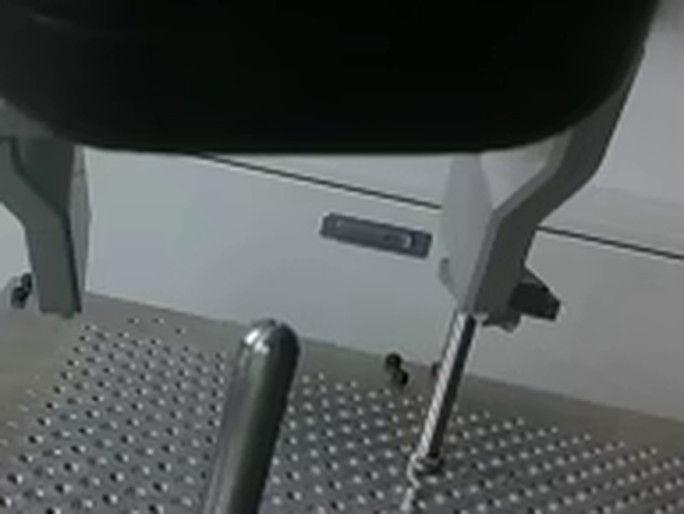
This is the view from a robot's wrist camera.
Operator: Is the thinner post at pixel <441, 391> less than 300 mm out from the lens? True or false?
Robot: False
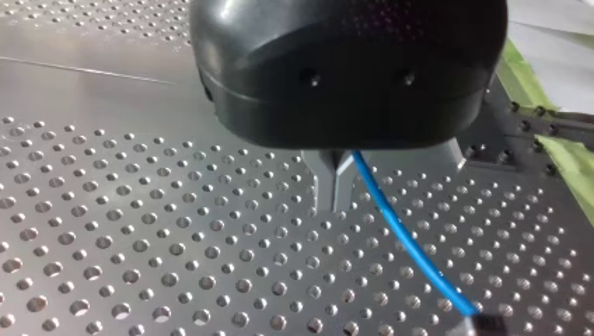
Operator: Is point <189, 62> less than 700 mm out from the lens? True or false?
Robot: True
